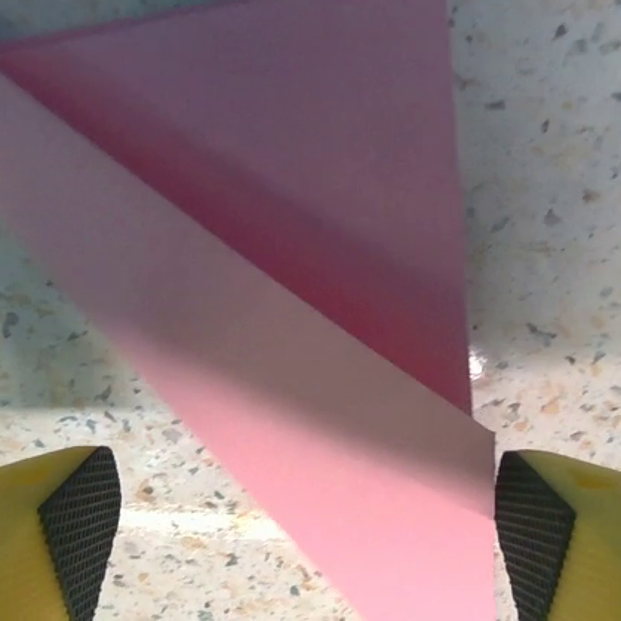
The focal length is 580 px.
**Question:** How far back from the lens is the paper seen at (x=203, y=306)? In centimetres, please. A rough figure will do. Write numbers in words.
**Answer:** Nine centimetres.

**Question:** Relative to the gripper, is the paper on the left?
**Answer:** Yep.

**Question:** What vertical correction in the tool frame aligns the tool tip with the paper? In centimetres, please. A rough figure will do. Write numbers in words.
**Answer:** Three centimetres up.

